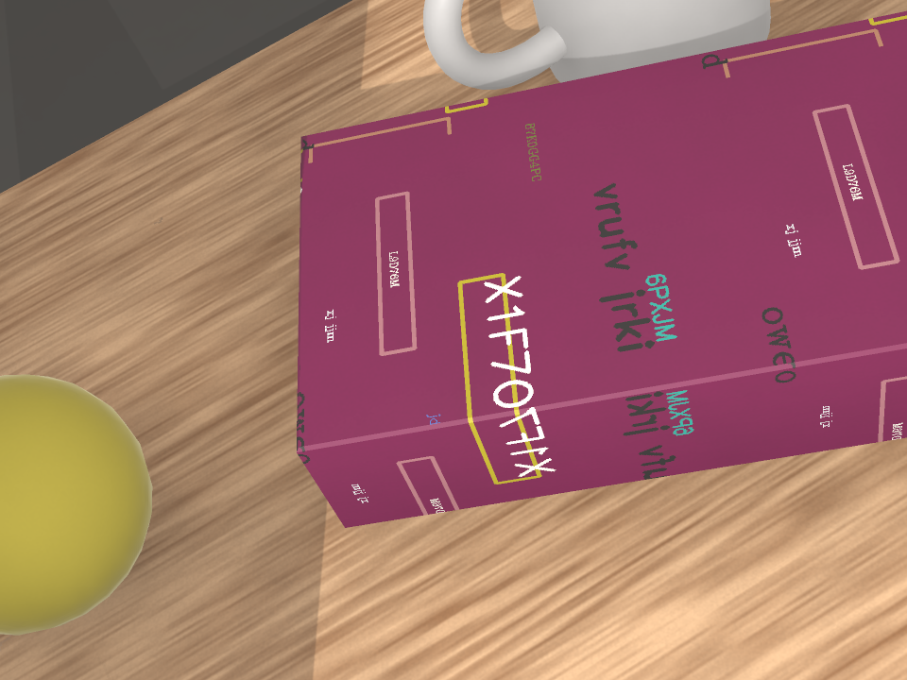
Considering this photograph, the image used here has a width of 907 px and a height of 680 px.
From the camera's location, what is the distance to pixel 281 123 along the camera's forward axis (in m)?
0.415

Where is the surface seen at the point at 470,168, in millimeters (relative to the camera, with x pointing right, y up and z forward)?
(4, 42, 333)

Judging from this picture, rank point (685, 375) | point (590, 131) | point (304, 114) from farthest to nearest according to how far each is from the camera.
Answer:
point (304, 114) → point (590, 131) → point (685, 375)

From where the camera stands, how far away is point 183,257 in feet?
1.288

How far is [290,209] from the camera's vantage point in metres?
0.394

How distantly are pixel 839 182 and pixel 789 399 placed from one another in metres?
0.052

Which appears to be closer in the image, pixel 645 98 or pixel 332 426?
pixel 332 426

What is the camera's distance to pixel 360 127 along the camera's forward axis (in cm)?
35.0

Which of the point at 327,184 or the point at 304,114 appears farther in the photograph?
the point at 304,114

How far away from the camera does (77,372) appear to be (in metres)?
0.377

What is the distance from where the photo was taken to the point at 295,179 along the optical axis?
40.0 cm

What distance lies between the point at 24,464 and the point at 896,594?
7.50 inches

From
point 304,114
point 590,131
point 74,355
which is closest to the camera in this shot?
point 590,131

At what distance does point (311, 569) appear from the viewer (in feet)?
1.064

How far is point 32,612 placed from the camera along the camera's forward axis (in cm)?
30.1

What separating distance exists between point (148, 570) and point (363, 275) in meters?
0.092

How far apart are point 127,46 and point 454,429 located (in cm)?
161.2

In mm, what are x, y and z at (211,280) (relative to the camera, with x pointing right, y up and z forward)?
(-69, 17, 385)

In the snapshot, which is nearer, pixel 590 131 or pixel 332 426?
pixel 332 426

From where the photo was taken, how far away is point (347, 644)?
31.1cm

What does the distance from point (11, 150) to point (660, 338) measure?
1.576 m

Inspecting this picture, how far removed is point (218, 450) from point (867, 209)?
0.562ft

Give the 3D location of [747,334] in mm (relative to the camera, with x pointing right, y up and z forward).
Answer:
(63, 1, 288)
